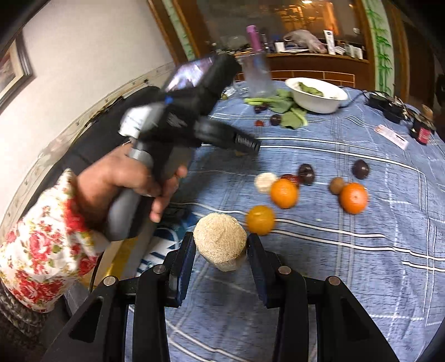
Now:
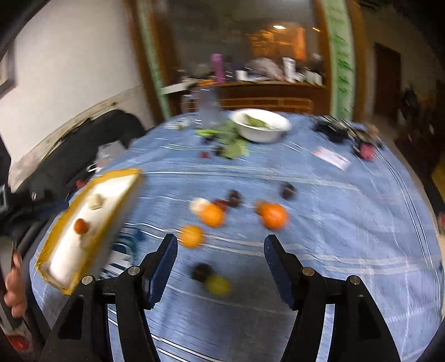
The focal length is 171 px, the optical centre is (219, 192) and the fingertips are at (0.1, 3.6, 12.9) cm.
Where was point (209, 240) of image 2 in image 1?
[281, 224]
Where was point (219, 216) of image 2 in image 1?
[292, 195]
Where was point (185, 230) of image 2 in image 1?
[250, 211]
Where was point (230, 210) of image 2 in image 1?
[303, 188]
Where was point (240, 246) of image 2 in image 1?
[318, 233]
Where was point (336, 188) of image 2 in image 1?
[404, 170]
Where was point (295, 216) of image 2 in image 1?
[372, 198]
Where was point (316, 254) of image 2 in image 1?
[395, 244]
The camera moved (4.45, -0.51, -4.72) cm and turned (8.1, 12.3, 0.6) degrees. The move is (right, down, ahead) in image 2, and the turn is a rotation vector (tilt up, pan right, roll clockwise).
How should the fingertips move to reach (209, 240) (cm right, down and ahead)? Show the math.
In image 1: (281, 224)
Lens distortion: too large to triangulate
Depth by eye: about 23.1 cm
Right of the camera: about -1.5 cm
Down from the camera: about 6.8 cm
Offset = (right, down, depth) - fingertips = (-1.5, 6.8, 23.1) - (0.1, 3.6, 12.9) = (-1.6, 3.2, 10.2) cm
Between the fingers? no
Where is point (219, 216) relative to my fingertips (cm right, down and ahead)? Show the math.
In image 1: (292, 195)
Lens distortion: too large to triangulate
Depth by eye: about 23.6 cm
Right of the camera = (x - centre x) * depth / focal length = (219 - 219) * 23.6 / 171 = 0.0 cm
Down from the camera = (y - centre y) * depth / focal length = (216 - 192) * 23.6 / 171 = 3.3 cm
Offset = (right, down, depth) - fingertips = (0.0, 3.3, 23.6) - (0.1, 3.6, 12.9) = (-0.1, -0.3, 10.7) cm
Between the fingers? no
